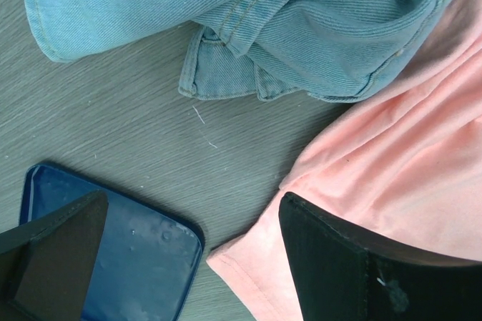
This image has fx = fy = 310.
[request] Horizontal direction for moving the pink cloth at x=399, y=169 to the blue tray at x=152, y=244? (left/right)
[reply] Left.
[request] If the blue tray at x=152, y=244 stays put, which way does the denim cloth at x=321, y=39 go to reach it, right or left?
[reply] Left.
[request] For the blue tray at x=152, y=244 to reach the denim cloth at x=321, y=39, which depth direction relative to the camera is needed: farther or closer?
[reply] Closer.
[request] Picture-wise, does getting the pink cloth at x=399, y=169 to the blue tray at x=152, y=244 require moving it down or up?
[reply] Down.
